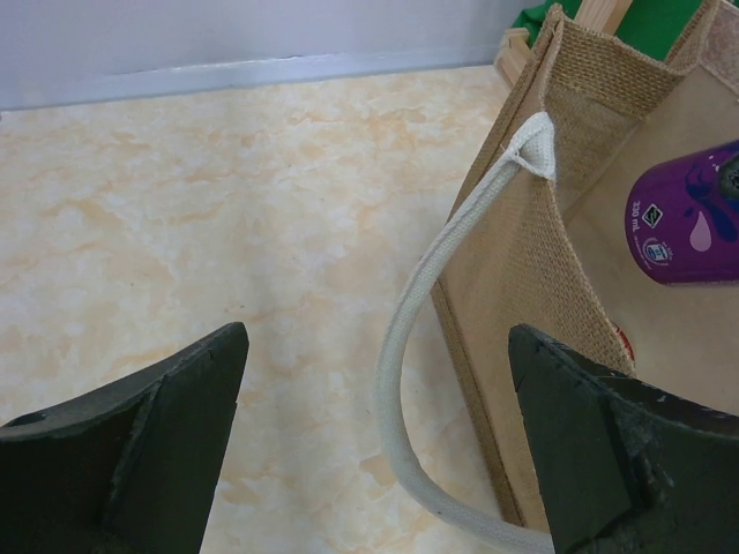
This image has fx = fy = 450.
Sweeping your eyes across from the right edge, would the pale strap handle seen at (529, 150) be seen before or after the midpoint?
Before.
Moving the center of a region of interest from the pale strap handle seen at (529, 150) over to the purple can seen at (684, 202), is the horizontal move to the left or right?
Right.
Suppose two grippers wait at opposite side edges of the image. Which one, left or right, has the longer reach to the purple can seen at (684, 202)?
Left.
